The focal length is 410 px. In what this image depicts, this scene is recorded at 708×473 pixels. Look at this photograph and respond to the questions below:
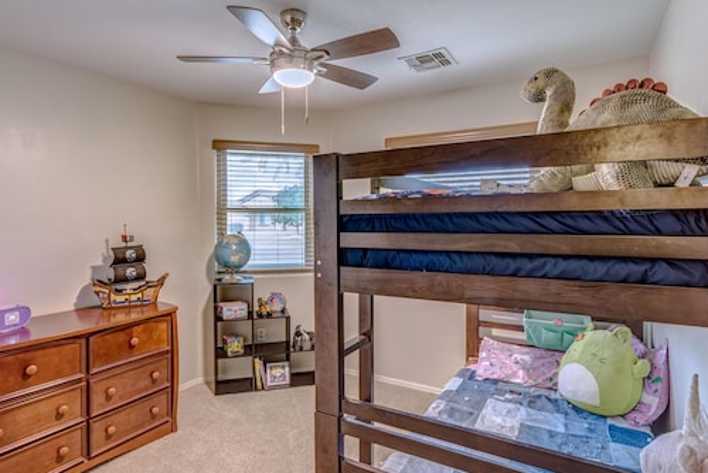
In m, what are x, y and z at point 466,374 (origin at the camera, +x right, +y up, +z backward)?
(0.74, -0.92, -2.80)

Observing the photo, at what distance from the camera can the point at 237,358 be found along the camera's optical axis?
3714 mm

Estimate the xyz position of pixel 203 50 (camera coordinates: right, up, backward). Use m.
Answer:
(-0.95, 1.16, -2.45)

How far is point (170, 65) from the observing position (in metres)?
2.70

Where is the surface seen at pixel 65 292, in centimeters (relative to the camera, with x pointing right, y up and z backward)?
(-199, -39, -269)

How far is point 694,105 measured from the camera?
180cm

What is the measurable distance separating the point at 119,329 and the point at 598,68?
11.9ft

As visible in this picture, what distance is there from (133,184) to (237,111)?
3.77 ft

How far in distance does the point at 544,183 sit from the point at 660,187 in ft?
1.14

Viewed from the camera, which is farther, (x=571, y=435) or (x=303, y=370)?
(x=303, y=370)

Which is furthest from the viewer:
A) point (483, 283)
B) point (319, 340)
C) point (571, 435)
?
point (571, 435)

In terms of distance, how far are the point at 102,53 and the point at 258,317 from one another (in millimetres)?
2297

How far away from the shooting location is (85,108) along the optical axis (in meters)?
2.76

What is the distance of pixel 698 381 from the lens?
1763 millimetres

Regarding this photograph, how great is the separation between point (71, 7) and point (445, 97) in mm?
2647

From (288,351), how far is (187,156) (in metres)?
1.96

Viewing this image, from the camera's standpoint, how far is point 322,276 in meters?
1.34

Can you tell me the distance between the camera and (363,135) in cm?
380

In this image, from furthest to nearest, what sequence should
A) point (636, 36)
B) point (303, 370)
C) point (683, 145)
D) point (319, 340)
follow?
point (303, 370) → point (636, 36) → point (319, 340) → point (683, 145)

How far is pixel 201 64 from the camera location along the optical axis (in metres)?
2.65

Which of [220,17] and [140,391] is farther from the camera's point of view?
[140,391]

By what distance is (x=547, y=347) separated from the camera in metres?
2.89

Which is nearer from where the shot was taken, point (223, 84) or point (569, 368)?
point (569, 368)
